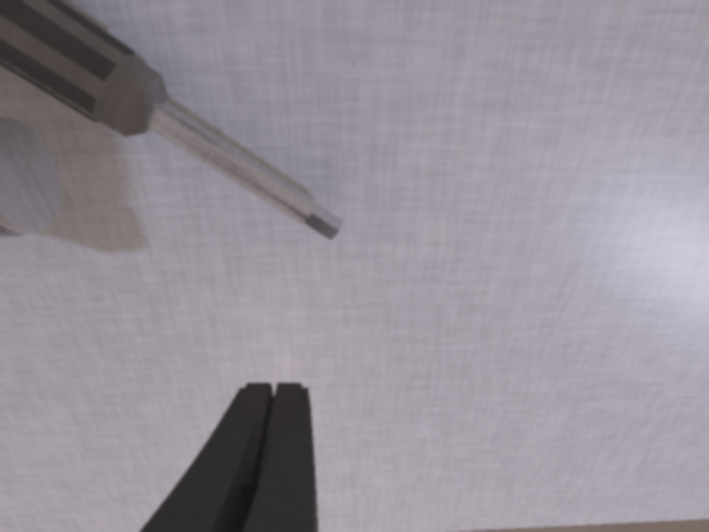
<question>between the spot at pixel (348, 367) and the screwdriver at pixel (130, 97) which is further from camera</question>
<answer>The spot at pixel (348, 367).</answer>
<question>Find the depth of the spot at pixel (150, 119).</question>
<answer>0.102 m.</answer>
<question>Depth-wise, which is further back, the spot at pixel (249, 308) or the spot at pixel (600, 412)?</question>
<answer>The spot at pixel (600, 412).</answer>
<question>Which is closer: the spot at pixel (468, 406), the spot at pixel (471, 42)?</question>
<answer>The spot at pixel (471, 42).</answer>
